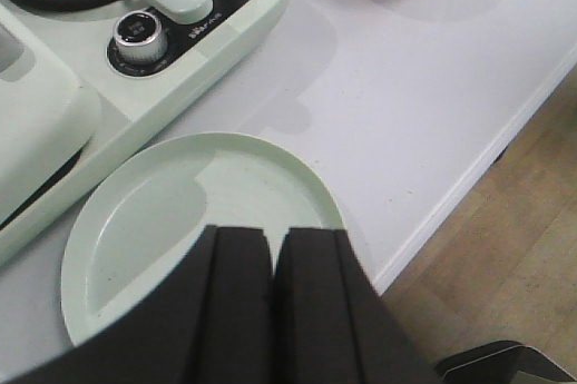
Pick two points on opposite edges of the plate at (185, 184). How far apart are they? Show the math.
Real size ~ 17.3 cm
Opposite edges: (62, 266), (305, 164)
Size in pixels = sqrt((305 - 62)**2 + (266 - 164)**2) = 264 px
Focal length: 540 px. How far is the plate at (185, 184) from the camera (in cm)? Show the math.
Depth = focal length * real size / size in pixels = 540 * 17.3 / 264 = 35.4 cm
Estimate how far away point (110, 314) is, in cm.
34.9
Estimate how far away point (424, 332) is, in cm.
112.7
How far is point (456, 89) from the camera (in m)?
0.43
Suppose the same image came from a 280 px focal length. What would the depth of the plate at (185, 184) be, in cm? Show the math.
Depth = focal length * real size / size in pixels = 280 * 17.3 / 264 = 18.3 cm
